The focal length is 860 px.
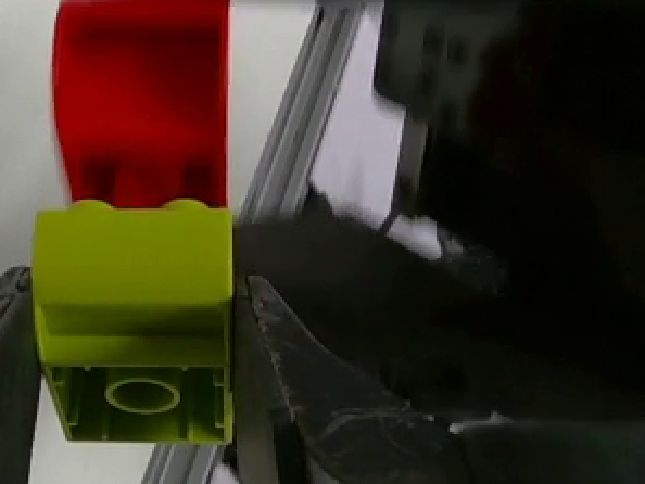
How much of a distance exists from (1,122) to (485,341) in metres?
0.227

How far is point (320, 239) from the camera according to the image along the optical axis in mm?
207

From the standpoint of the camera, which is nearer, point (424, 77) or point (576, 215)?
point (576, 215)

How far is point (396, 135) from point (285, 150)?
0.207 meters

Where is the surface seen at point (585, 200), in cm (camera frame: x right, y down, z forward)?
(5.2, -0.9, 18.2)

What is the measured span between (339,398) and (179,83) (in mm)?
85

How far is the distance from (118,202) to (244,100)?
0.354 metres

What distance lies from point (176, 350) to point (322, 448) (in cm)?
7.0

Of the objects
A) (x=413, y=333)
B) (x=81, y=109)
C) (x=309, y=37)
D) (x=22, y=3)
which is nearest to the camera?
(x=81, y=109)

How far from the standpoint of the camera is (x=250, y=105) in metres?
0.521

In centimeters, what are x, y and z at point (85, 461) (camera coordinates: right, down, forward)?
(-10.3, 9.6, 36.5)

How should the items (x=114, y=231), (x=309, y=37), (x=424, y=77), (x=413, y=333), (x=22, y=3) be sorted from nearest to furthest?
(x=114, y=231), (x=413, y=333), (x=424, y=77), (x=22, y=3), (x=309, y=37)

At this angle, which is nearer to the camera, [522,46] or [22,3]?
[522,46]

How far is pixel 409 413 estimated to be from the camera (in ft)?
0.294

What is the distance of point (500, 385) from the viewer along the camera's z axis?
180 mm

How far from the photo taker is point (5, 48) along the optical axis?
329 mm

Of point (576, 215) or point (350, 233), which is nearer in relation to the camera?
point (576, 215)

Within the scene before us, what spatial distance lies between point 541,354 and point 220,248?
0.074m

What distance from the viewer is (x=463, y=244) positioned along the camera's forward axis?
0.216 metres

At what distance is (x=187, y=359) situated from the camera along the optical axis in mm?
141

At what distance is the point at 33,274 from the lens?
0.130 meters

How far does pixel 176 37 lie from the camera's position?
15.4 centimetres

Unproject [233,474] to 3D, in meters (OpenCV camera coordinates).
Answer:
(-0.049, 0.125, 0.465)
